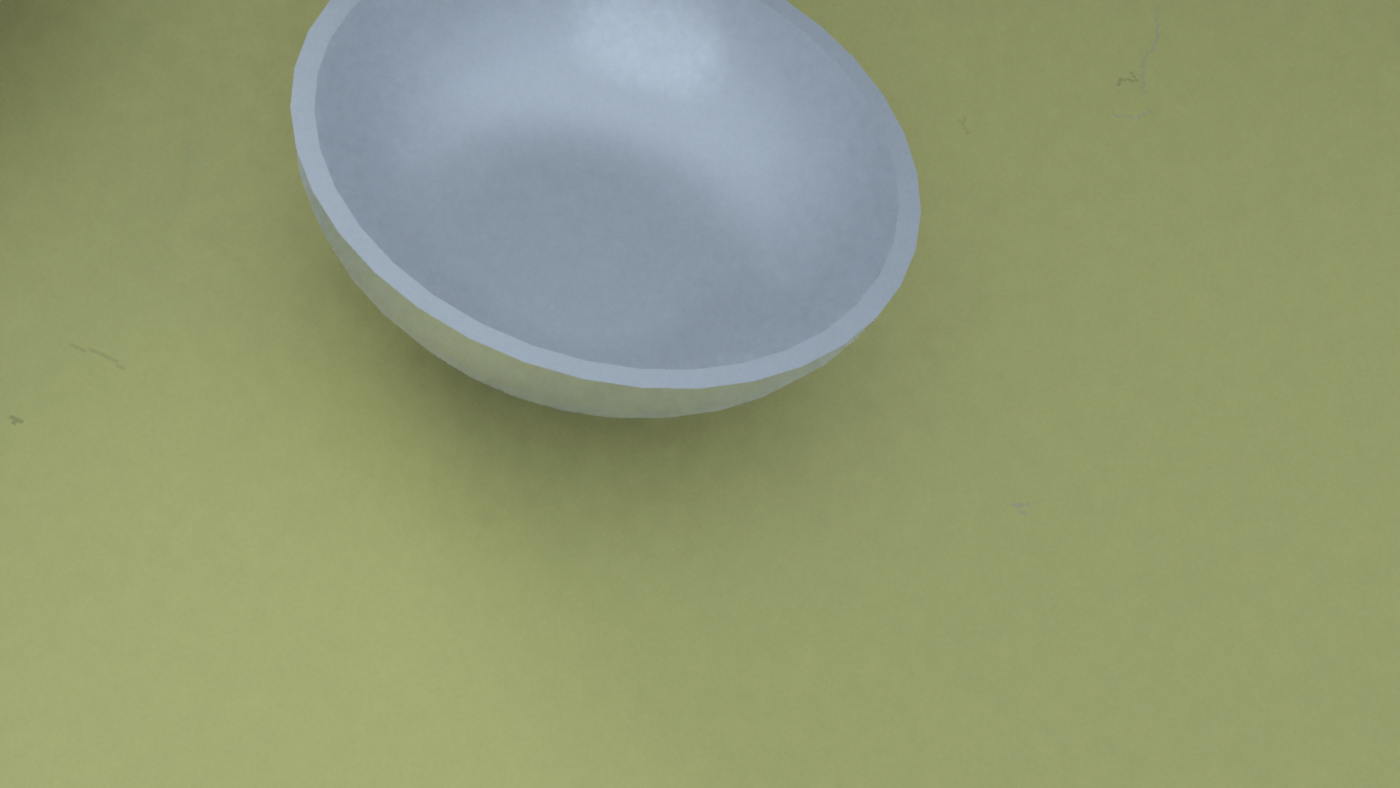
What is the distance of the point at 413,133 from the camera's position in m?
0.391

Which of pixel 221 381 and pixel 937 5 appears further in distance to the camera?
pixel 937 5

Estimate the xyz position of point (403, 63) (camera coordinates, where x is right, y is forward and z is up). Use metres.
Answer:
(-0.040, 0.390, 0.045)

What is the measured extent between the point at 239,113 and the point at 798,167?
0.252 feet

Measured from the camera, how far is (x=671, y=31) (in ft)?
1.327

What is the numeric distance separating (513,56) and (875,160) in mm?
53

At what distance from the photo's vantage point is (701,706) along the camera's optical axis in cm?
35.0

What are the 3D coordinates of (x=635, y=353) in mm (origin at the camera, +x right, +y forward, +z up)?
(-8, 379, 5)

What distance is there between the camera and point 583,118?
0.404m

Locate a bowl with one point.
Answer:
[607,191]

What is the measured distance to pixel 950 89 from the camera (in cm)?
43.6

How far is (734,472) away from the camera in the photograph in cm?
37.6

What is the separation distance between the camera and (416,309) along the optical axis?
347 millimetres

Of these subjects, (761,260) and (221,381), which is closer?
(221,381)

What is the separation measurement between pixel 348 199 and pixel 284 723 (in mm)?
75

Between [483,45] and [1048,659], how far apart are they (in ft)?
0.376

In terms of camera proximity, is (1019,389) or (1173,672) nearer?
(1173,672)

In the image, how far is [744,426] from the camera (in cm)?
38.1
